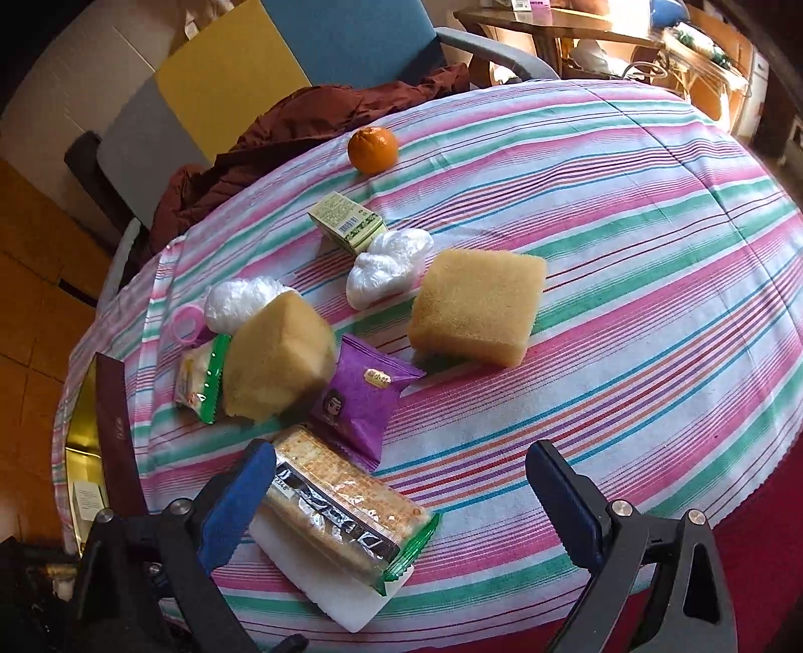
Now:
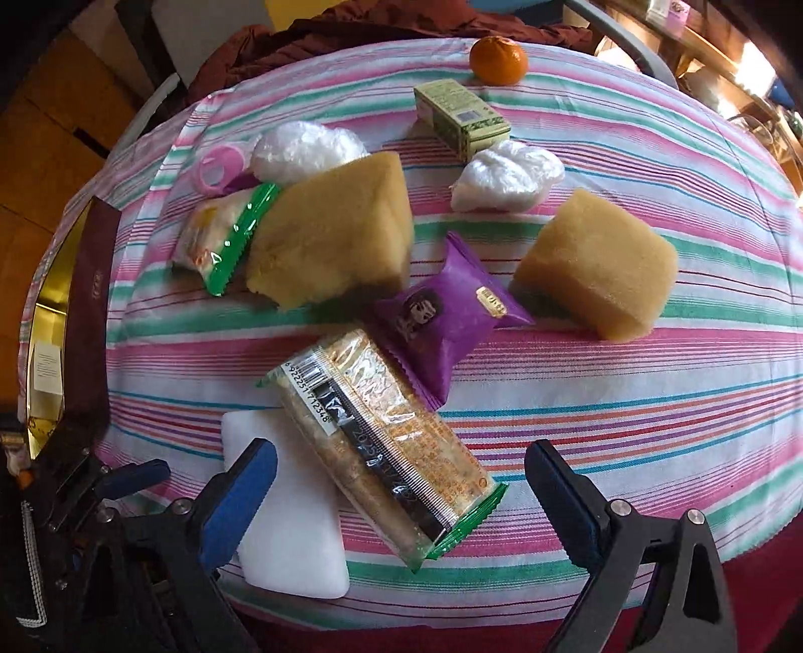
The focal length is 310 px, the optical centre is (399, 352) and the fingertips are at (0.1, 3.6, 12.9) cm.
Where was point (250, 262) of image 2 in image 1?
[224, 396]
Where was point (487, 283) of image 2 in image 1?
[378, 364]
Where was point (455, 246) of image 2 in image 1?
[351, 345]
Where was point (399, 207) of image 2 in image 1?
[306, 330]
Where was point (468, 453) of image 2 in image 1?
[400, 495]
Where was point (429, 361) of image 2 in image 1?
[354, 438]
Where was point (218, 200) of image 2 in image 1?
[193, 351]
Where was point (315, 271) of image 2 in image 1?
[265, 393]
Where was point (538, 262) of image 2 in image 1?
[414, 333]
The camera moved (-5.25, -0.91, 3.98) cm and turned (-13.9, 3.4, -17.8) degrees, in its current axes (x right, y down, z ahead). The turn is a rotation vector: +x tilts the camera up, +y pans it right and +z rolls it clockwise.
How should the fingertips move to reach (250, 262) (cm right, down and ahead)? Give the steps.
Same point in image 1: (224, 396)
Lens distortion: too large to triangulate
Estimated depth: about 12.9 cm
Right of the camera: about -7.0 cm
Down from the camera: about -4.2 cm
From the fingertips = (right, down, depth) - fingertips = (-7.0, -4.2, 12.9) - (0.1, 3.6, 12.9) = (-7.1, -7.8, 0.0) cm
Would closing now pinch that exact spot? no
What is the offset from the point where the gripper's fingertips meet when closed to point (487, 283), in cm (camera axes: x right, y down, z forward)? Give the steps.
Same point in image 1: (378, 364)
Lens distortion: small
Corrected for the turn = (378, 364) rotated by (13.9, -3.4, 17.8) degrees = (368, 279)
Disparity in x = 368 - 487 = -119 px
Pixels from centre = 368 - 399 = -31 px
Depth = (focal length * move right - pixels from centre * move ahead) / disparity = (310 * (-5.25) - (-31) * 3.98) / (-119) = (-1627.5 - (-123.38)) / (-119) = -1504.12 / (-119) = 12.6 cm
Right of the camera: about 3.7 cm
Down from the camera: about -3.0 cm
From the fingertips = (right, down, depth) - fingertips = (3.7, -3.0, 12.6) - (0.1, 3.6, 12.9) = (3.6, -6.6, -0.3) cm
Would closing now pinch that exact spot? no
